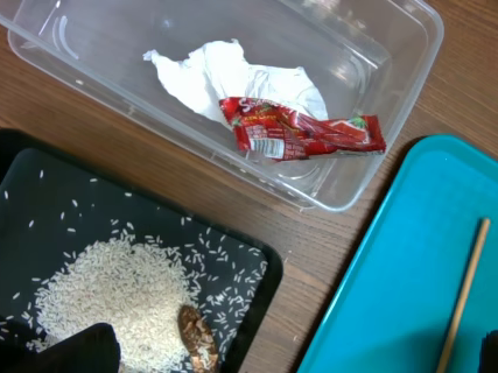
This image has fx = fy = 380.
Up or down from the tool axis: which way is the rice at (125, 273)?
down
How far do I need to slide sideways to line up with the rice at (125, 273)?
16.2 centimetres left
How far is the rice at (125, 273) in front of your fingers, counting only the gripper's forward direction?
21.6 centimetres
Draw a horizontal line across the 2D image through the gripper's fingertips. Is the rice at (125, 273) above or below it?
above
